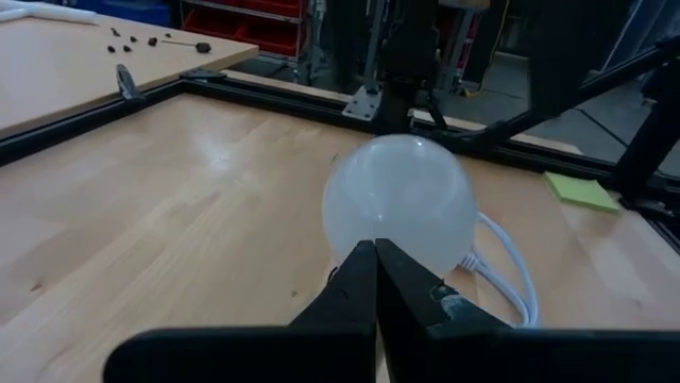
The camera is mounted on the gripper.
front-most of the surface at (227,51), the surface at (74,278) - The surface at (74,278).
camera depth of the surface at (429,219) - 114 millimeters.
the surface at (363,198) depth estimate - 117 millimeters.
farther target (the surface at (83,365), the surface at (222,109)) - The surface at (222,109).
sensor-to-surface at (180,150) distance - 419 millimeters.
d(the surface at (227,51), the surface at (429,219)) - 902 millimeters.
distance from the surface at (180,150) to the surface at (222,109) - 153 millimeters.
